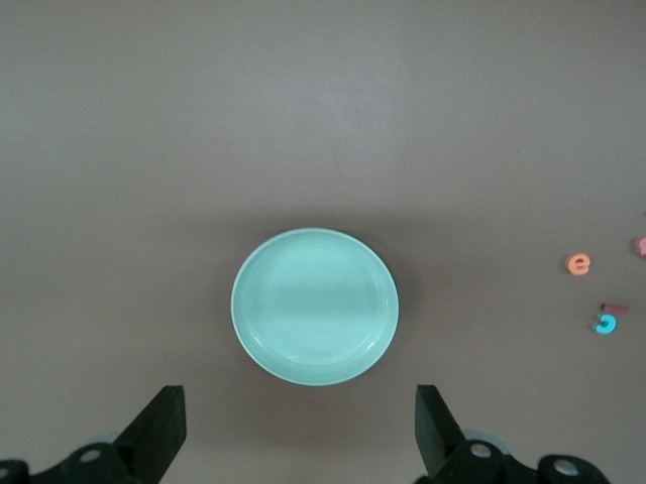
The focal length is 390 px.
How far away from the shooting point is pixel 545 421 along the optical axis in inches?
20.35

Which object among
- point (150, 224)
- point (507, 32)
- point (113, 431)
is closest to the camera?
point (507, 32)

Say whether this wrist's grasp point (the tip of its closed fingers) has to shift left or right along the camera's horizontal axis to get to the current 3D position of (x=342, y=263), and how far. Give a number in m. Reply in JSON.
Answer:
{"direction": "right", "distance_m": 0.030}

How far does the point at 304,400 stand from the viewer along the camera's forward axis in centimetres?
51.7

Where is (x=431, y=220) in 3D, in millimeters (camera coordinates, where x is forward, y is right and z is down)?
(460, 124, -31)

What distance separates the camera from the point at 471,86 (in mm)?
426

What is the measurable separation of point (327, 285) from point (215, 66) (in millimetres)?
279

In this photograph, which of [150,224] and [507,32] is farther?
[150,224]

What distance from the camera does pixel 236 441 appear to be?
0.533m

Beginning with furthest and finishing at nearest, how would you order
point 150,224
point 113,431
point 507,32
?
point 113,431 > point 150,224 > point 507,32

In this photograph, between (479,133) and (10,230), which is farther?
(10,230)

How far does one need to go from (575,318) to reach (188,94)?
21.05 inches

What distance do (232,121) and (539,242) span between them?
38.5 centimetres

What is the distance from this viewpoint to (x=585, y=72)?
1.378 feet

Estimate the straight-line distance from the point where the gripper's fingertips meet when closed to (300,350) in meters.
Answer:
0.338

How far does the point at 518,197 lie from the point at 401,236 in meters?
0.142

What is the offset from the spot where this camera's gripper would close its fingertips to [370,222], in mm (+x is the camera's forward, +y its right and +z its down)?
(298, 63, -91)

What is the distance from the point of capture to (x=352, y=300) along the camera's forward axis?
479 mm

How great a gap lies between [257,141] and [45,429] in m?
0.491

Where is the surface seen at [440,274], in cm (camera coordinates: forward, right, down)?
(47.4, 13.9, 3.4)

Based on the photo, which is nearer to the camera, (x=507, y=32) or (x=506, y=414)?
(x=507, y=32)

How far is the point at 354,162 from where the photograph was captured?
44.7cm

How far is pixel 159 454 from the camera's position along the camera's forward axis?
128 millimetres

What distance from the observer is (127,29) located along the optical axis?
1.377ft

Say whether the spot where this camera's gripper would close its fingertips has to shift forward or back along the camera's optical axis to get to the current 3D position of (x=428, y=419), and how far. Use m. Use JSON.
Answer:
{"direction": "back", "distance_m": 0.034}

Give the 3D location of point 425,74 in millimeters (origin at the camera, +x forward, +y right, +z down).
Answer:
(424, 108, -188)

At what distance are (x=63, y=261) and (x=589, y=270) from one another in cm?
64.5
